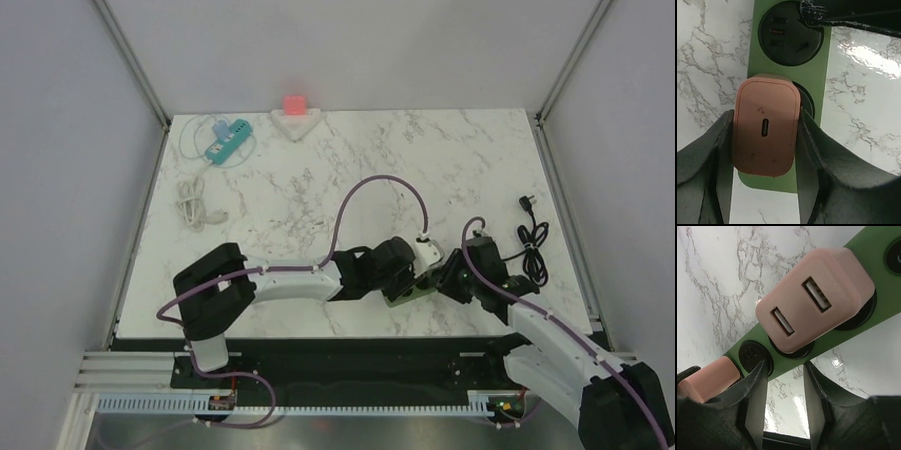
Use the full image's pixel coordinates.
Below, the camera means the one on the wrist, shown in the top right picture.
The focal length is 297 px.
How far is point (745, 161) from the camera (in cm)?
12.8
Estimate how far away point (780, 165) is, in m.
0.127
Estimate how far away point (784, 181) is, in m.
0.173
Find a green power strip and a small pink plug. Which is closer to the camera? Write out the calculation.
Green power strip: at (813, 60), depth ≈ 16.7 cm
Small pink plug: at (765, 155), depth ≈ 12.7 cm
Depths: 12.7 < 16.7
Closer: small pink plug
